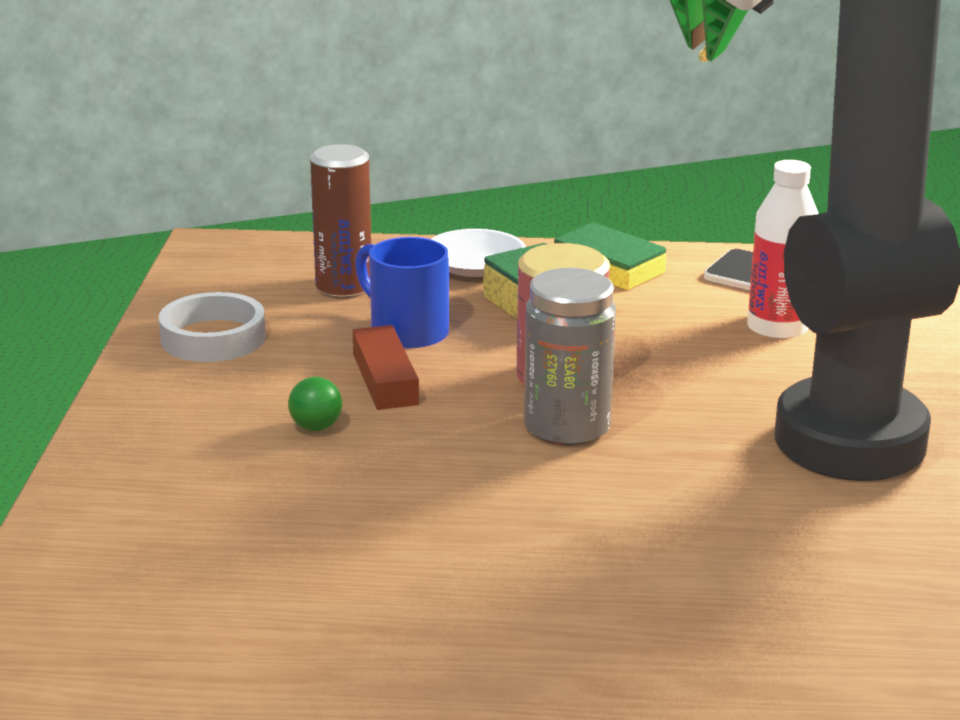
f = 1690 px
Query: what is distance of the ball @ 315,403 to the camera
Answer in m. No need to be exact. Just the number.
Result: 1.3
Query: What's the range from the camera to the bottle @ 769,251 in m? No need to be exact. Just the number.
Result: 1.5
Query: Looking at this photo, what's the depth of the mug @ 408,288 in m? No need to be exact. Just the number.
Result: 1.4
Query: Please compare point 855,438 and point 507,331 and say which is nearer to the camera.
Result: point 855,438
Query: Work out how far point 583,369 is from the camera's viewpoint. Answer in m. No need to be exact. Just the number.
Result: 1.3
